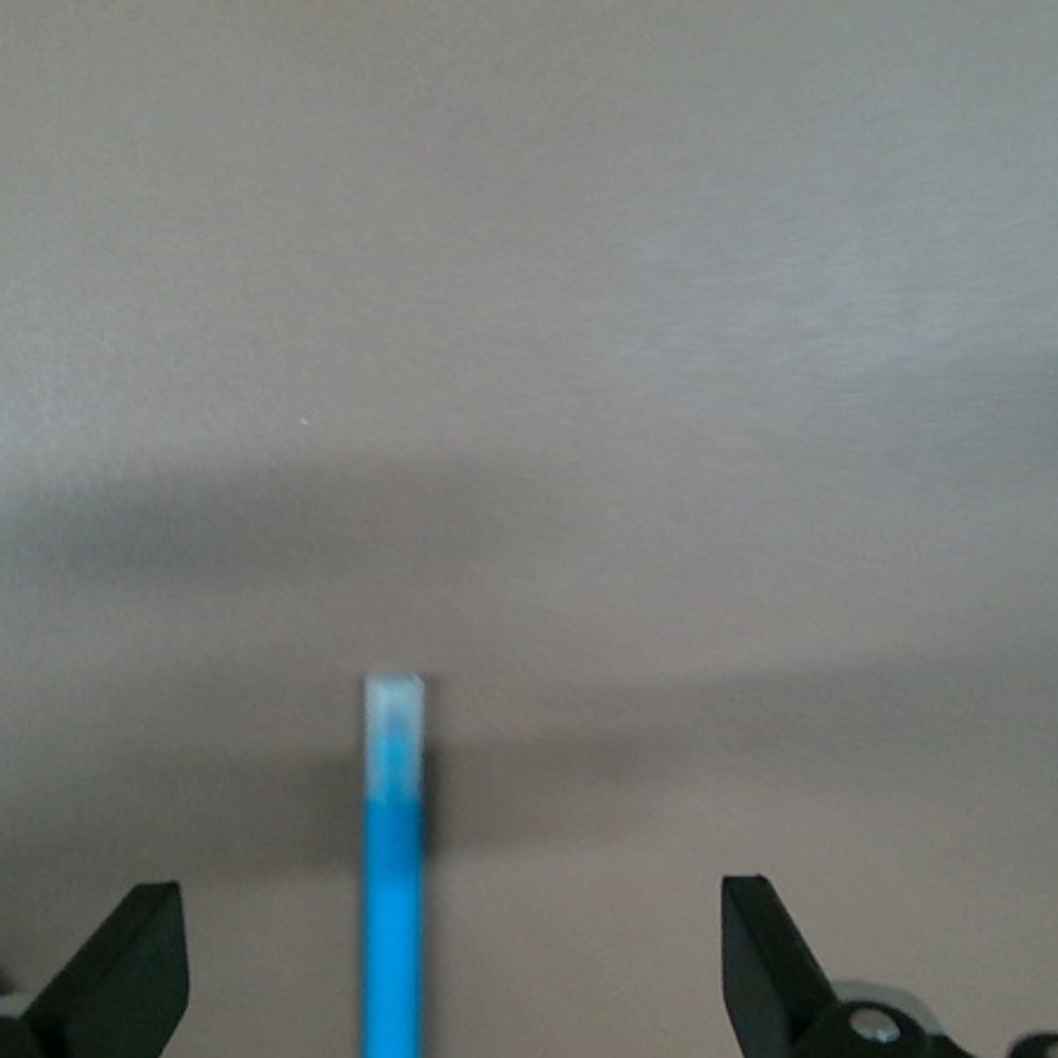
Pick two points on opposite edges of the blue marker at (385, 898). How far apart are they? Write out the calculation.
True span ≈ 1.8 cm
Edges: (361, 898), (425, 898)
Span in pixels = 425 - 361 = 64 px
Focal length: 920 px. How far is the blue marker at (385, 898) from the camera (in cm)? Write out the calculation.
Depth = focal length × true span / span in pixels = 920 × 1.8 / 64 = 25.9 cm
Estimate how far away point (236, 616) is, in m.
0.250
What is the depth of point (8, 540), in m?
0.247
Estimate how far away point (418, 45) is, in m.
0.227
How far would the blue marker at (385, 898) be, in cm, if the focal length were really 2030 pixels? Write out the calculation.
Depth = focal length × true span / span in pixels = 2030 × 1.8 / 64 = 57.1 cm
